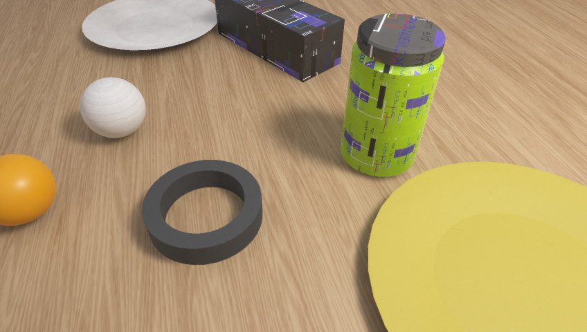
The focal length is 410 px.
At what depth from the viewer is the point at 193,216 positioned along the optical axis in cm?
38.7

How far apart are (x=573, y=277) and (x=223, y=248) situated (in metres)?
0.292

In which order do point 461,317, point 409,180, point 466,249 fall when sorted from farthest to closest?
point 409,180 > point 466,249 > point 461,317

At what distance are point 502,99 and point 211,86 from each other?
383mm

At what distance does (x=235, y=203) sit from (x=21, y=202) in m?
0.181

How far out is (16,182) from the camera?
1.130ft

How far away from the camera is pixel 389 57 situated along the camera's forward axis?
0.333 metres

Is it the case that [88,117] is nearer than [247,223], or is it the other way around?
[247,223]

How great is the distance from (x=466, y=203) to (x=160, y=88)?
39.9 cm

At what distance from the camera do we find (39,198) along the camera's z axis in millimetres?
358

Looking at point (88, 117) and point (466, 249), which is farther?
point (88, 117)

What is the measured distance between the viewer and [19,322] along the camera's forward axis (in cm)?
31.1

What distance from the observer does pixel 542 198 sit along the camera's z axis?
393 millimetres

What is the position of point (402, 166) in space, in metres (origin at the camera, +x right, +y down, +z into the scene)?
(0.111, 0.000, 0.415)

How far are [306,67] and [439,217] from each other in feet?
0.889

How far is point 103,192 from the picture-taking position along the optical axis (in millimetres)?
408

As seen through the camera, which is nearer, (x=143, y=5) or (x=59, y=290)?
(x=59, y=290)

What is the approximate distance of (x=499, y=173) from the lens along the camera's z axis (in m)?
0.411

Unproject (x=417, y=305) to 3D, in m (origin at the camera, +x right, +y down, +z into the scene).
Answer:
(0.095, 0.107, 0.312)

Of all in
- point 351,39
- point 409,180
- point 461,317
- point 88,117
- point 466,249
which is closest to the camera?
point 461,317

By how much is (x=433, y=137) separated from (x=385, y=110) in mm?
138

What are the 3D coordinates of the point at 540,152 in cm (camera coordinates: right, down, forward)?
(27.6, -1.5, 45.8)

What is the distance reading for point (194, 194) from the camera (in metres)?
0.407
